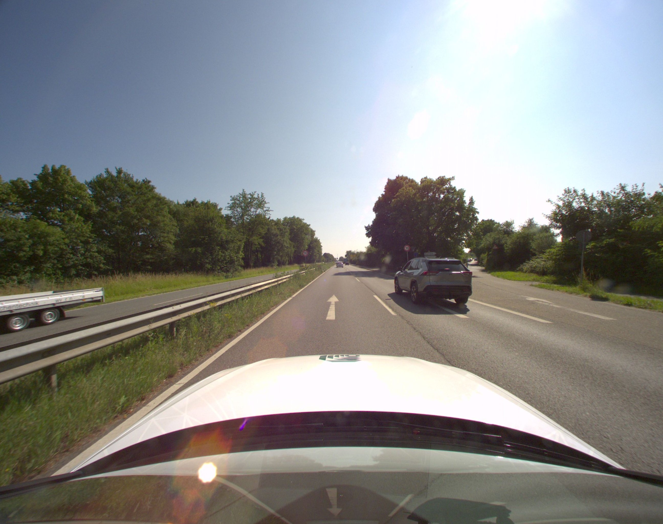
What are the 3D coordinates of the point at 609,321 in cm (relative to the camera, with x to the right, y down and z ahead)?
(695, 153, 631)

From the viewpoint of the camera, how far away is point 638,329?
220 inches

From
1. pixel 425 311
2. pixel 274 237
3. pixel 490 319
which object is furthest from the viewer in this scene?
pixel 274 237

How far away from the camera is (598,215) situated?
16520 mm

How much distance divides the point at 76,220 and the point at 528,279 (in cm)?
4072

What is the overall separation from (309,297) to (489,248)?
151 ft

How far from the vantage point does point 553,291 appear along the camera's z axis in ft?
41.5

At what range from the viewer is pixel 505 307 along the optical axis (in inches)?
327

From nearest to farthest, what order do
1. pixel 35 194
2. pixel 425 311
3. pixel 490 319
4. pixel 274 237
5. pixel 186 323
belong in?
pixel 186 323
pixel 490 319
pixel 425 311
pixel 35 194
pixel 274 237

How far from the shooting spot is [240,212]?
141 ft

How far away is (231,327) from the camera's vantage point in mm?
5374

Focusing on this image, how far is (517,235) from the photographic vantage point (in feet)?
110

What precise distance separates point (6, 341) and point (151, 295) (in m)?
10.2

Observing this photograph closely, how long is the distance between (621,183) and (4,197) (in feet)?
151

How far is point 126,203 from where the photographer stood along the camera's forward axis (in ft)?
91.8

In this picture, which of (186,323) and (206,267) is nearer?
(186,323)

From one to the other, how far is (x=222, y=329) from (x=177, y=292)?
1572cm

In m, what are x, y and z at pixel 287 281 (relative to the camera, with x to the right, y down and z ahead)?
(-2.55, 1.08, 13.14)

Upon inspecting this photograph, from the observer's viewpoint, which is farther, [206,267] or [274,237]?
[274,237]

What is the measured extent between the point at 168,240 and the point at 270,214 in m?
17.6

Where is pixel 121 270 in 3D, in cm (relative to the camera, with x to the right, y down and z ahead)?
(-2477, 113, 2866)

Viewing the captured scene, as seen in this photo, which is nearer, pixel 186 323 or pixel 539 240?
pixel 186 323

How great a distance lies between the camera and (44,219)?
2426cm
